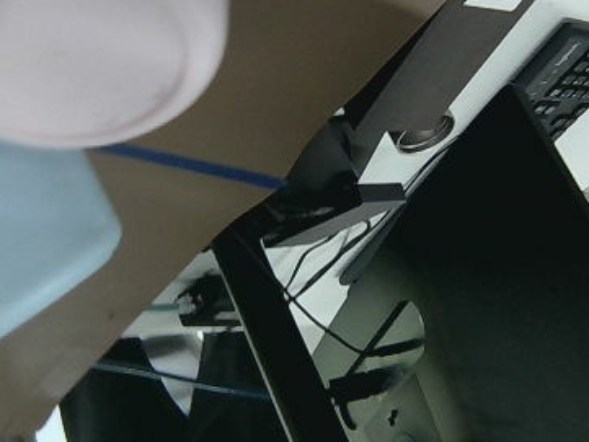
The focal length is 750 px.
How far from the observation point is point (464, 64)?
0.54 metres

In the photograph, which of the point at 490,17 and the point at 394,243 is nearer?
the point at 490,17

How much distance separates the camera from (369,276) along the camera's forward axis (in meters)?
0.63

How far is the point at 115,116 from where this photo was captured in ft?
0.48

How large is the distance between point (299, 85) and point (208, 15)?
0.988 ft

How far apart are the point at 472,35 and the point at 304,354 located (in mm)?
281

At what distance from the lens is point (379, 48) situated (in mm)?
427

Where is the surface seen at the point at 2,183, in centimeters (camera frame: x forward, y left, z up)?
(16.8, 6.2, 0.8)

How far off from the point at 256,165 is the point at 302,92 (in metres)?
0.07

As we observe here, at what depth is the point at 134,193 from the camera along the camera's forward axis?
0.46 metres

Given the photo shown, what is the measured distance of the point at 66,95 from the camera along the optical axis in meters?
0.14

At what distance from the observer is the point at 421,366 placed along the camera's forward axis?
56.4cm

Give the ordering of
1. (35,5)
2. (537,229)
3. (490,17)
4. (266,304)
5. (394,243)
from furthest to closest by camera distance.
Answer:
(266,304) → (394,243) → (490,17) → (537,229) → (35,5)

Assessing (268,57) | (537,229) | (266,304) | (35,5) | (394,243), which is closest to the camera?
(35,5)

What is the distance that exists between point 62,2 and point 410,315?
482 mm

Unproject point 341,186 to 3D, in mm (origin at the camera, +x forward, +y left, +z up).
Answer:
(671, -42, 31)

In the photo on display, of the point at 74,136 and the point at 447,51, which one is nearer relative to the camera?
the point at 74,136

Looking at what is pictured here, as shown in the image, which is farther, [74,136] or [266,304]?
[266,304]

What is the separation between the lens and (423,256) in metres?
0.55

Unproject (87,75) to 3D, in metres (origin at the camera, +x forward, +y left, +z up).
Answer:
(0.136, 0.036, 0.026)

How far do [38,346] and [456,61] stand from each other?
0.37 meters

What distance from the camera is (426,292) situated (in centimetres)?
54.8

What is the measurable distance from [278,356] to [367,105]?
0.21 metres
